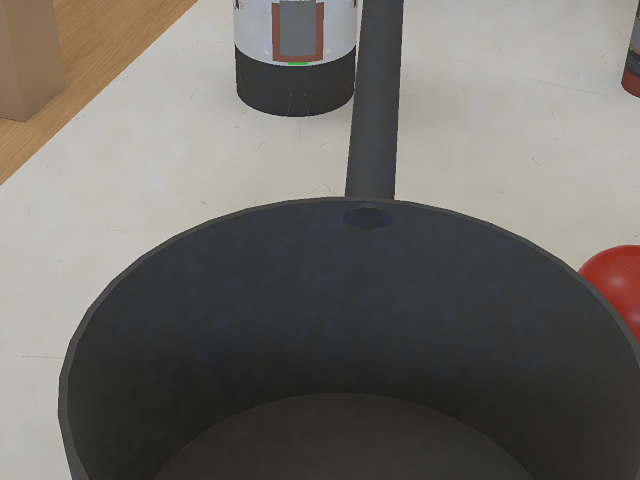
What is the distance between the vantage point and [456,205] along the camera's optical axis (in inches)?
24.23

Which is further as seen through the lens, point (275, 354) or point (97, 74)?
point (97, 74)

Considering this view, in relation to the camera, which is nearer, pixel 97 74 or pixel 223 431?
pixel 223 431

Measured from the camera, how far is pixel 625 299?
46.6 cm

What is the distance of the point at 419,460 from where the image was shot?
0.446 metres

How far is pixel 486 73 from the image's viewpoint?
0.759m

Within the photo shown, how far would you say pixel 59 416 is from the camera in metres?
0.315

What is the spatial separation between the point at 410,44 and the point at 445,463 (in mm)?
439

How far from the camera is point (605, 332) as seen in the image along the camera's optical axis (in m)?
0.365

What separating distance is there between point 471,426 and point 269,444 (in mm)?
95

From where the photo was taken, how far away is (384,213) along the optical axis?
41.5 centimetres

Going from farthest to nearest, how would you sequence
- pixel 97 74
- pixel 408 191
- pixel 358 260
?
1. pixel 97 74
2. pixel 408 191
3. pixel 358 260

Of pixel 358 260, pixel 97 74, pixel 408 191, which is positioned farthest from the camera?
pixel 97 74

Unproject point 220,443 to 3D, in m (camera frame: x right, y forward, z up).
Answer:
(-0.046, 0.452, -0.093)

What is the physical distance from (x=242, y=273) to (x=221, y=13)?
0.470 m

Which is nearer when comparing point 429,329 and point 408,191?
point 429,329

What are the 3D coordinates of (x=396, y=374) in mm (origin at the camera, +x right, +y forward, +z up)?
(36, 468, -64)

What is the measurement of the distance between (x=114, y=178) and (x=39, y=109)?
1407mm

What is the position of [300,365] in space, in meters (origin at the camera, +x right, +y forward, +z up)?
(-0.009, 0.466, -0.059)

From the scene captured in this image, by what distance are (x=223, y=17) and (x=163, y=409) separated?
48.5 cm

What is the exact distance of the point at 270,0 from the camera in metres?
0.652

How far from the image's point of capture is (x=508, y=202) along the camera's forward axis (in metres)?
0.619

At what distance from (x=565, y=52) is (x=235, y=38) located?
27.2cm
